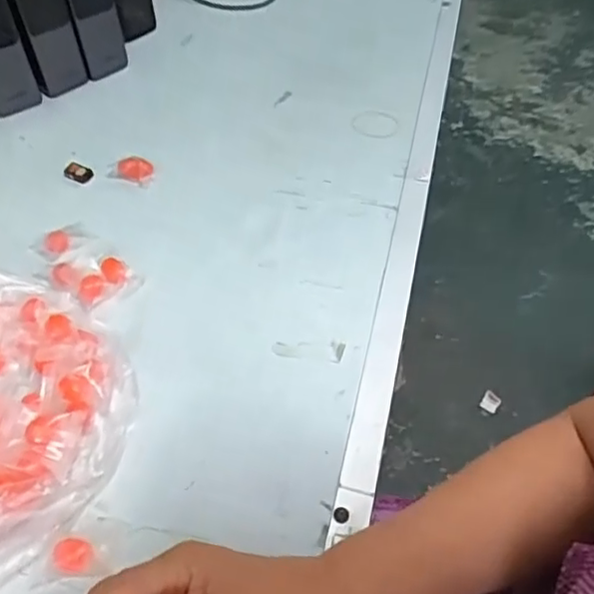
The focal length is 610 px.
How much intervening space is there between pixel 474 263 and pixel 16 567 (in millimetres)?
1316

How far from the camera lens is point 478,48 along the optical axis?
2660mm

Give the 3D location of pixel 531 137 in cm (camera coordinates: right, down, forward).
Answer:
(74.3, -50.5, 194.2)

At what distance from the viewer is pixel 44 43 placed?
674 millimetres

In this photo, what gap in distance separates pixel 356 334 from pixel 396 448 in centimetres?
71.1

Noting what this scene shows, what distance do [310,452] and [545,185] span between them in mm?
1555

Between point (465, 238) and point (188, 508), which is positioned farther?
point (465, 238)

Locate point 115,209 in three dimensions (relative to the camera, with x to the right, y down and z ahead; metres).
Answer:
(-0.177, -0.085, 0.590)

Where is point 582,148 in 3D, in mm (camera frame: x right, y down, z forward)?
(877, -456, 1885)

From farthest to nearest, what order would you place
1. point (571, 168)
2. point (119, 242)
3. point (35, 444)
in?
1. point (571, 168)
2. point (119, 242)
3. point (35, 444)

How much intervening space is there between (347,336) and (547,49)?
2.480m

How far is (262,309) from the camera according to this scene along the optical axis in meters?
0.510

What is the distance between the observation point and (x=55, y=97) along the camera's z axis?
71.5cm

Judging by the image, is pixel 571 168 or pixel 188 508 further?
pixel 571 168

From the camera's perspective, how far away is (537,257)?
1.511 meters

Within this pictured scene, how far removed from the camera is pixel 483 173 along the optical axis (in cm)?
181.7

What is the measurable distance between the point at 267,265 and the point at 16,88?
386 millimetres

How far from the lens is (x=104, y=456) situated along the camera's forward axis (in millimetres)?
415

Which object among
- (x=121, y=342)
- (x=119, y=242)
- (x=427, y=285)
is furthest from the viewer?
(x=427, y=285)

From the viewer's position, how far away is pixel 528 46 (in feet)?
8.469

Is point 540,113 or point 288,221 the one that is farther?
point 540,113

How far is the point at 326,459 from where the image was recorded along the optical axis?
418 mm

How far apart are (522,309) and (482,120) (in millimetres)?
945
